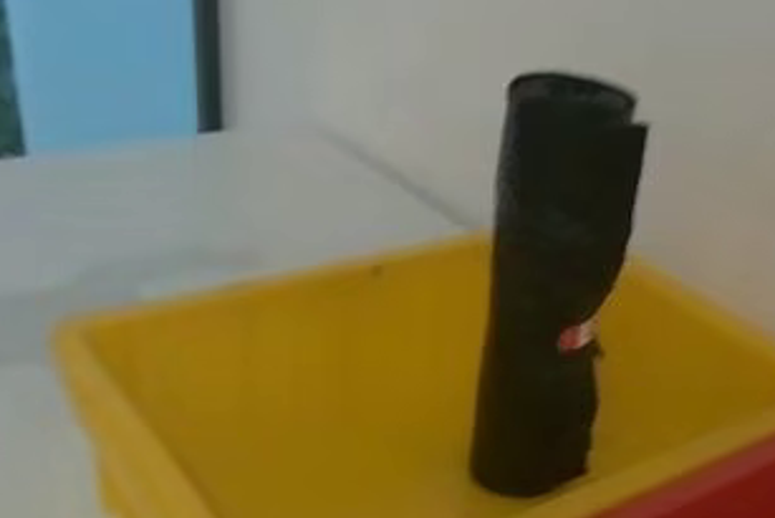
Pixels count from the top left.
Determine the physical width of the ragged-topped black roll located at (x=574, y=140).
42 mm

